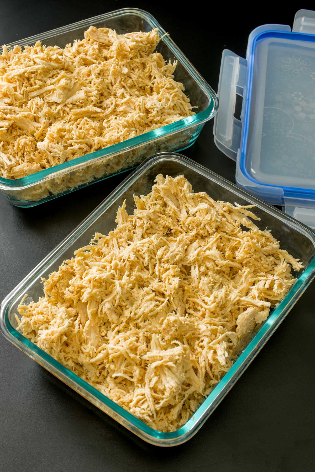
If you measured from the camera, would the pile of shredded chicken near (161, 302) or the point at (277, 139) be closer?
The pile of shredded chicken near (161, 302).
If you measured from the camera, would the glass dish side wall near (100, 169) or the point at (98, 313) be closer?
The point at (98, 313).
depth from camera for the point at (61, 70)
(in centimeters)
54.4 cm.
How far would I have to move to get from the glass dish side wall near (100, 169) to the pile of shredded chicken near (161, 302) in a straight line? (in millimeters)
128 mm.
